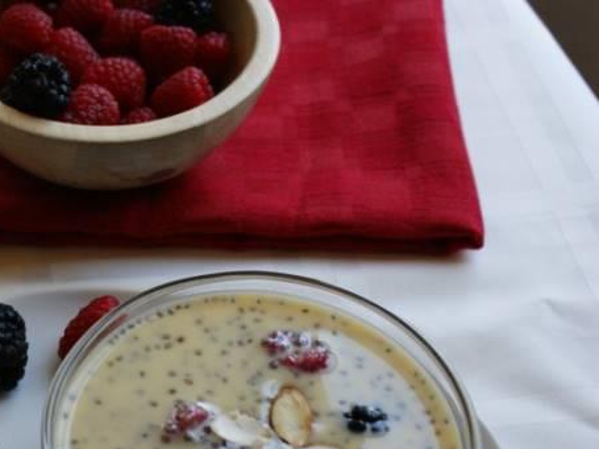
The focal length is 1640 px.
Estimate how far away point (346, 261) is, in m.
0.57
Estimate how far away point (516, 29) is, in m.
0.65
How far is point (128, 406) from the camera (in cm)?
47.3
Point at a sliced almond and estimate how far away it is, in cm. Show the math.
Position in the image: (292, 416)
Edges: (285, 387), (299, 447)
Span in the image = sqrt((299 - 285)**2 + (447 - 387)**2) = 62 px
Real span ~ 1.7 cm
Depth = focal length * real span / span in the image = 1640 * 1.7 / 62 = 45.0 cm
